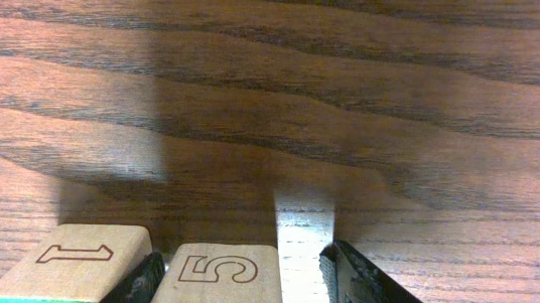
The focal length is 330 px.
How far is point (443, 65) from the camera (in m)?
0.077
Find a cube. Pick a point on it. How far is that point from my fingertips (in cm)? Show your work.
Where the fingertips would meet: pixel (238, 276), depth: about 9.5 cm
Cube: pixel (217, 299), depth: about 7.3 cm
Ahead = object depth - fingertip depth = 7.3 - 9.5 = -2.2 cm
Right of the fingertips: about -0.5 cm
Down from the fingertips: about -0.3 cm
Distance = sqrt(ahead^2 + right^2 + down^2) = sqrt((-2.2)^2 + (-0.5)^2 + (-0.3)^2) = 2.3 cm
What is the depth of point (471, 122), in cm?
8.0
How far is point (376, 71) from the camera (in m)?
0.078
